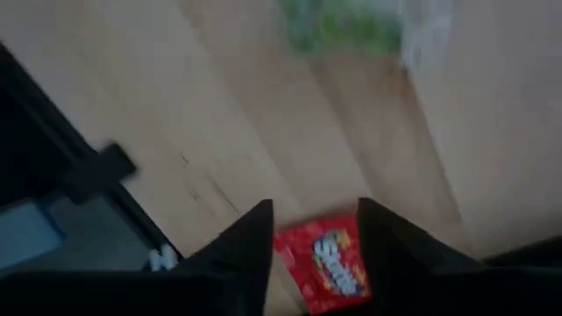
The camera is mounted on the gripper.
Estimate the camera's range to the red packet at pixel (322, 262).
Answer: From the lens, the red packet at pixel (322, 262) is about 19.7 centimeters away.
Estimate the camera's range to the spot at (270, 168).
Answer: From the lens, the spot at (270, 168) is about 18.1 centimeters away.
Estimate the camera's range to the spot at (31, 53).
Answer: From the lens, the spot at (31, 53) is about 16.7 centimeters away.
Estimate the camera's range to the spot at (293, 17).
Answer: From the lens, the spot at (293, 17) is about 13.6 centimeters away.
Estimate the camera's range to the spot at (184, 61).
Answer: From the lens, the spot at (184, 61) is about 15.9 centimeters away.
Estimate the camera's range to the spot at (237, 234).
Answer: From the lens, the spot at (237, 234) is about 7.4 centimeters away.
